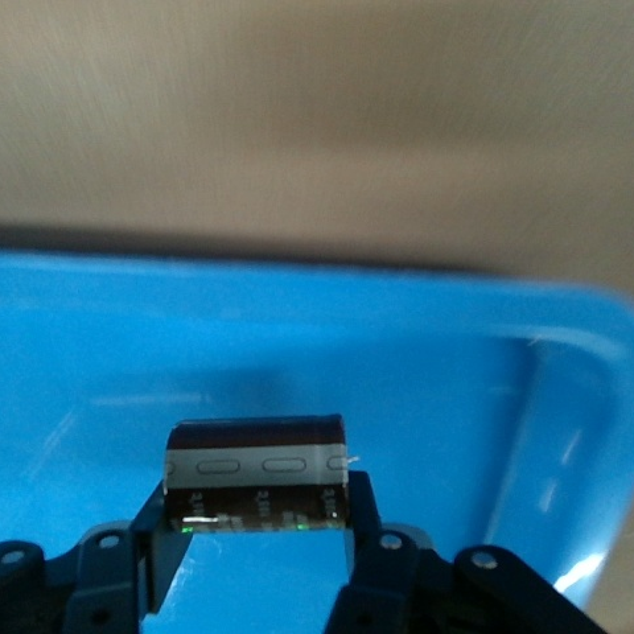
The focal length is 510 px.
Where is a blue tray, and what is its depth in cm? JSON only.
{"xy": [502, 403], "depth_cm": 17.3}
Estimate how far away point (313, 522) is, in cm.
13.2
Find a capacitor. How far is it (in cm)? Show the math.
Location: (238, 474)
Endpoints: (163, 478), (347, 471)
Size in pixels = √((347 - 163)² + (478 - 471)²) = 184 px
True size ≈ 4.7 cm
Depth = focal length × true size / size in pixels = 510 × 4.7 / 184 = 13.0 cm
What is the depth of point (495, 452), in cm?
18.2
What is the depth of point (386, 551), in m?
0.113
